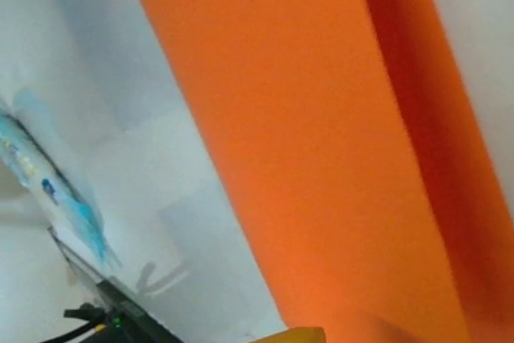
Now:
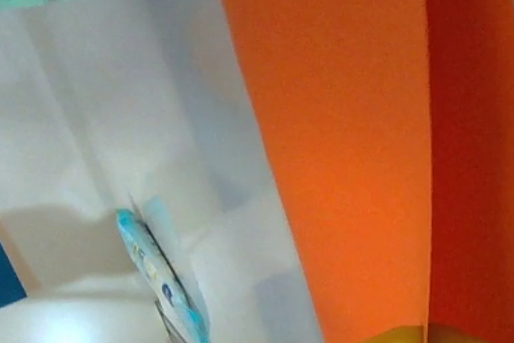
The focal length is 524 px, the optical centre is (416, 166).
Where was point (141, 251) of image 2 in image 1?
[13, 147]
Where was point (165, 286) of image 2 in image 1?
[45, 182]
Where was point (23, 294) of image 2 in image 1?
out of view
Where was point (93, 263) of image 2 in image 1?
out of view
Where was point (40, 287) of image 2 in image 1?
out of view
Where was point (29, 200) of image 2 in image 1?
out of view
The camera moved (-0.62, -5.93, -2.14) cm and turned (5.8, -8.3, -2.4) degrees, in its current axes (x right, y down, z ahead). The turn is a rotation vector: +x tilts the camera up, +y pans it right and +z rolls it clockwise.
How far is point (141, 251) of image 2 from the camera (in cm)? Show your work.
Match in image 1: (13, 147)
Lens distortion: too large to triangulate
Depth by eye ≈ 45.8 cm
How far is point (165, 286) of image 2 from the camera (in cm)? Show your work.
Match in image 1: (45, 182)
Lens distortion: too large to triangulate
Depth by eye ≈ 44.0 cm
